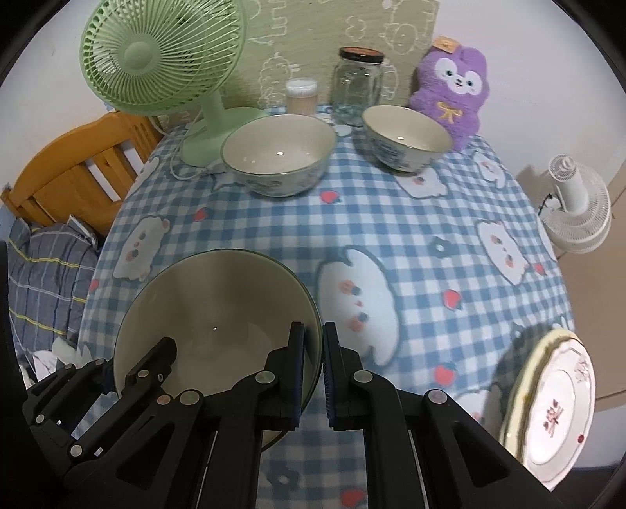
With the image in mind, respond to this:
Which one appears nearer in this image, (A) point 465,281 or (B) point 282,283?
(B) point 282,283

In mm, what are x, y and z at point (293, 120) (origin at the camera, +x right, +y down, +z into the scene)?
(-23, -188, 263)

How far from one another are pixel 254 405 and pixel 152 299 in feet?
0.380

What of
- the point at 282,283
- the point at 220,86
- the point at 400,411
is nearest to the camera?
the point at 400,411

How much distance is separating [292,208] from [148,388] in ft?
0.774

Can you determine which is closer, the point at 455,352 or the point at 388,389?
the point at 388,389

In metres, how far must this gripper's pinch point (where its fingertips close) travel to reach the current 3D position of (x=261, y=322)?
0.044

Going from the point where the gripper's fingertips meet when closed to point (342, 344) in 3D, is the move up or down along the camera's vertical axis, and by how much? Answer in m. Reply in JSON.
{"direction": "down", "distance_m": 0.030}

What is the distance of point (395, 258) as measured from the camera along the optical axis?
0.245 metres

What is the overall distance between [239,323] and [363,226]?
17.2 cm

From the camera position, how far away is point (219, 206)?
0.280m

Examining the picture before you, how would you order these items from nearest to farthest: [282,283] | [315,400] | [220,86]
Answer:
[282,283] → [315,400] → [220,86]

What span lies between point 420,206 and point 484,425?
270 mm

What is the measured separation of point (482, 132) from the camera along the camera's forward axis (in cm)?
41.7

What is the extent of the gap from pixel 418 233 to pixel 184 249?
0.894 ft

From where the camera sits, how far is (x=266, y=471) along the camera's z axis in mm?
151

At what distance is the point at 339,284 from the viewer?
232 millimetres

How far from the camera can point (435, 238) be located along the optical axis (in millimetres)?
257

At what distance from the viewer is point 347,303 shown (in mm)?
223

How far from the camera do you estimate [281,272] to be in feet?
0.446

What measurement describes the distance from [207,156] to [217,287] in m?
0.261

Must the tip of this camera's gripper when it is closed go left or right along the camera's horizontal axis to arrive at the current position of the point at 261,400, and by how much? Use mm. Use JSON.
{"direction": "left", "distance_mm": 18}

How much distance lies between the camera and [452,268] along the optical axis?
238 millimetres

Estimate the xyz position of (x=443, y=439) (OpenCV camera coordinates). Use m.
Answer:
(0.037, 0.047, 0.047)

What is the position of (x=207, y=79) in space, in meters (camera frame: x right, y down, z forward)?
(-0.116, -0.211, 0.189)

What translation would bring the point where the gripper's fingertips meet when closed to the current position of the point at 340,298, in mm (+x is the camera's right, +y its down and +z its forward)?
(26, -8, 96)

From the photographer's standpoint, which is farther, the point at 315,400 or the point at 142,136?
the point at 142,136
